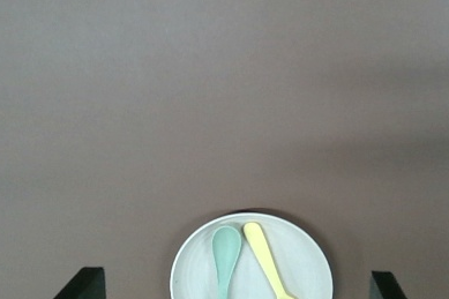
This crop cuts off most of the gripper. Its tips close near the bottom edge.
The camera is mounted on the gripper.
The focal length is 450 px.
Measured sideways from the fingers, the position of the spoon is 0.04 m left.
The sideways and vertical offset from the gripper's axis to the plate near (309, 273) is 0.06 m right and 0.16 m down.
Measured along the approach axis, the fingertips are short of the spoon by 0.38 m.
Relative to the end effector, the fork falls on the right.
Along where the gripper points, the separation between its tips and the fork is 0.38 m.
